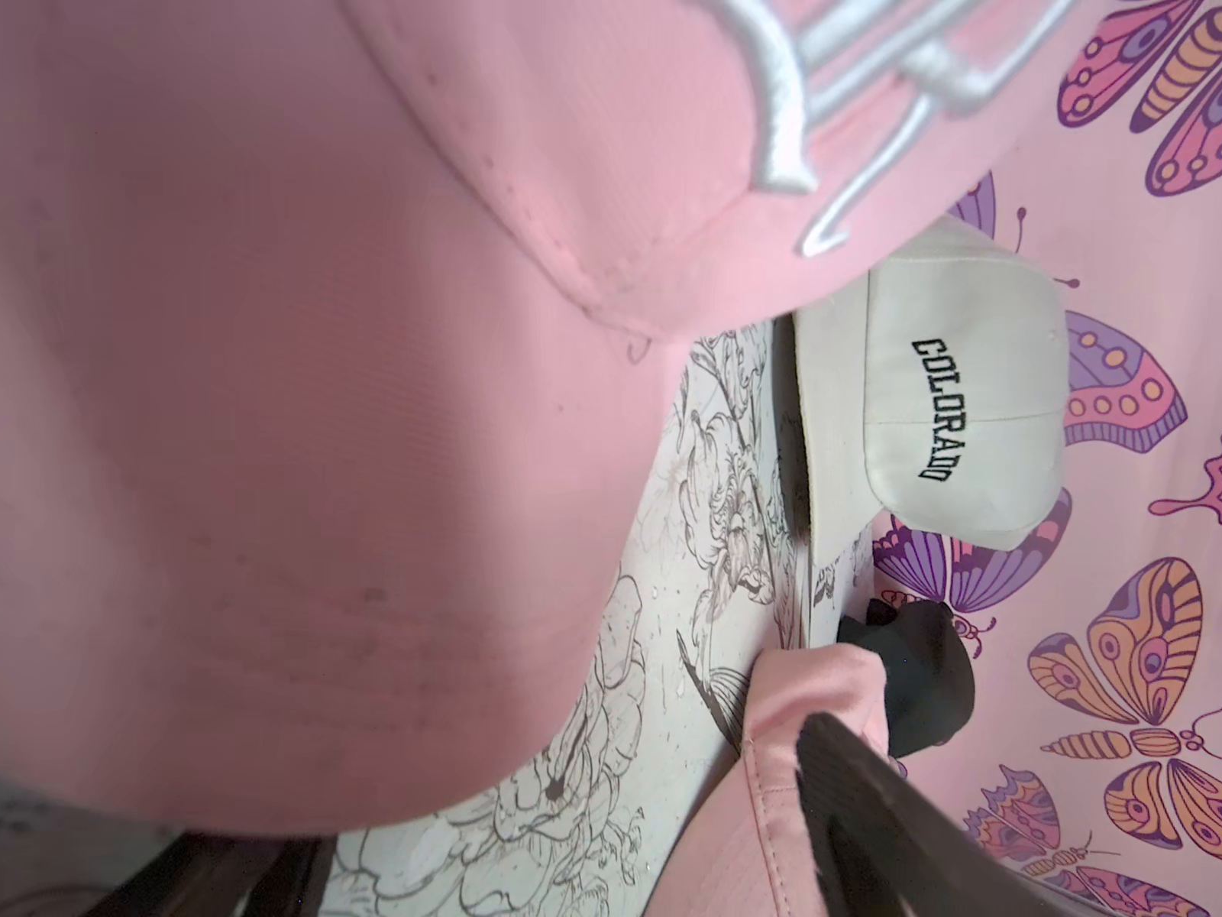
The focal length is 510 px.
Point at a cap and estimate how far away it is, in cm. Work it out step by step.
Pixel: (930, 354)
Edge pixels: (801, 397), (1067, 376)
Apparent size = sqrt((1067 - 801)**2 + (397 - 376)**2) = 267 px
Actual size ~ 14.0 cm
Depth = focal length * actual size / apparent size = 510 * 14.0 / 267 = 26.7 cm
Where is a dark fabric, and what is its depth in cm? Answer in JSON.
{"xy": [910, 635], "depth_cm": 40.7}
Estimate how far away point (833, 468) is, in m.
0.289
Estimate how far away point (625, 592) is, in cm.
17.3
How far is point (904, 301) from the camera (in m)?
0.289
